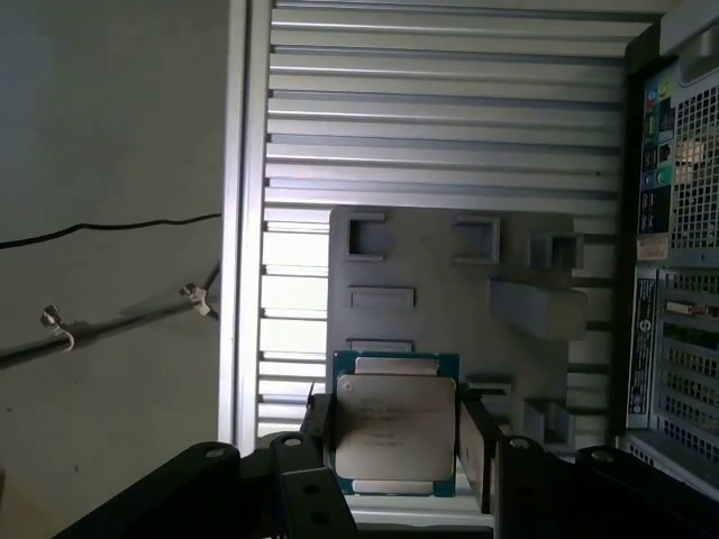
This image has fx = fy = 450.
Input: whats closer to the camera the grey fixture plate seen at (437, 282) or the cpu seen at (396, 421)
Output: The cpu
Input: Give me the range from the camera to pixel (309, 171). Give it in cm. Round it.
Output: 40 centimeters
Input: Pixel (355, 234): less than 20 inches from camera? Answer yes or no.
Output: Yes
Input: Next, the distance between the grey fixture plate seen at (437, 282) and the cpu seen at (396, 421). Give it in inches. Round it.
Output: 10 inches
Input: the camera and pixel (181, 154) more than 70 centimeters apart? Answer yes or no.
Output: Yes
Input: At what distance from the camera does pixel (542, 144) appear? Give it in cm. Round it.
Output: 40 centimeters
